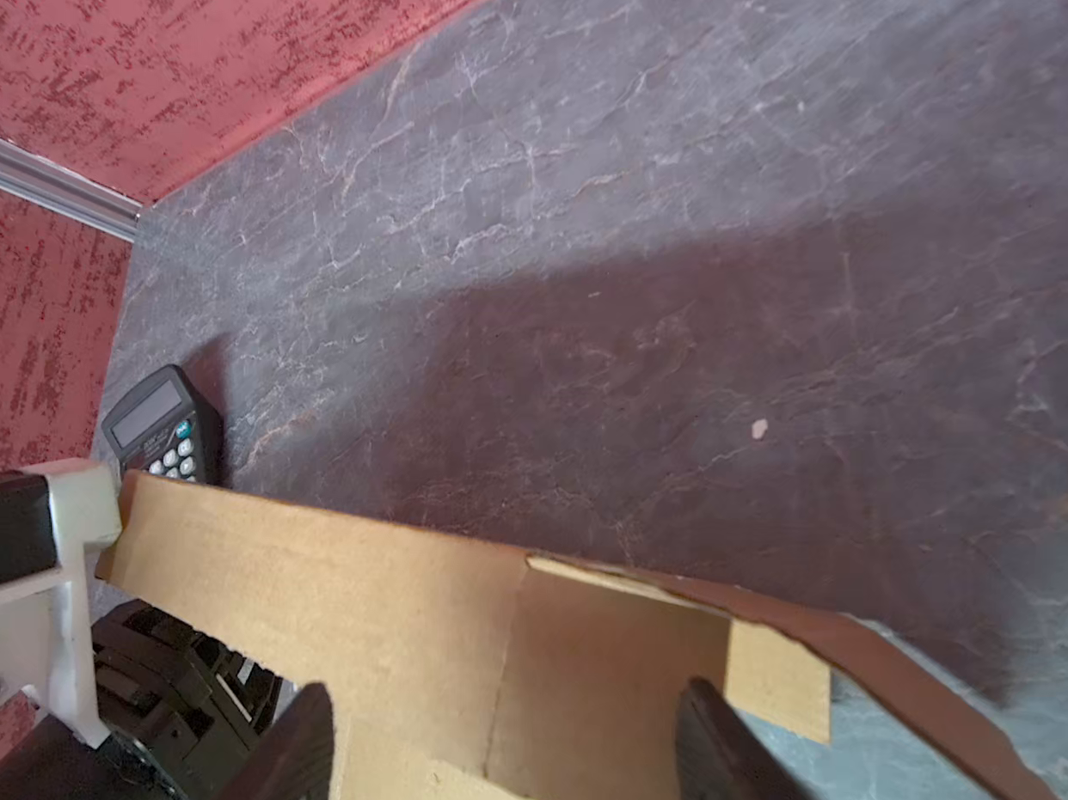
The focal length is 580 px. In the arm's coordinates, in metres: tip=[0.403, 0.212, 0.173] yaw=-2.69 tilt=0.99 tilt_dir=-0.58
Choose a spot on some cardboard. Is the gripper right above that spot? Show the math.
Cardboard: at (502, 664)
Spot straight below the gripper: (555, 700)
Offset right in the image ≈ -0.012 m
Offset up in the image ≈ 0.006 m
Image right, in the arm's axes = (cos(yaw), sin(yaw)) = (cos(-2.69), sin(-2.69)) = (-0.900, -0.436)
Image up, in the arm's axes = (-sin(yaw), cos(yaw)) = (0.436, -0.900)
Move = offset right × image right + offset up × image up = -0.012 × (-0.900, -0.436) + 0.006 × (0.436, -0.900) = (0.013, 0.000) m
Target = tip + move = (0.403, 0.212) + (0.013, 0.000) = (0.416, 0.212) m
Distance to move = √(0.013² + 0.000²) = 0.013 m
Lined up (within 0.02 m)? 0.013 < 0.02, so yes
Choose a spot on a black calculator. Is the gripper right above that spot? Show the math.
Black calculator: at (164, 428)
Spot straight below the gripper: (555, 700)
Offset right in the image ≈ -0.413 m
Offset up in the image ≈ 0.140 m
Image right, in the arm's axes = (cos(yaw), sin(yaw)) = (cos(-2.69), sin(-2.69)) = (-0.900, -0.436)
Image up, in the arm's axes = (-sin(yaw), cos(yaw)) = (0.436, -0.900)
Move = offset right × image right + offset up × image up = -0.413 × (-0.900, -0.436) + 0.140 × (0.436, -0.900) = (0.433, 0.054) m
Target = tip + move = (0.403, 0.212) + (0.433, 0.054) = (0.836, 0.266) m
Distance to move = √(0.433² + 0.054²) = 0.436 m
Lined up (within 0.02 m)? 0.436 ≥ 0.02, so no
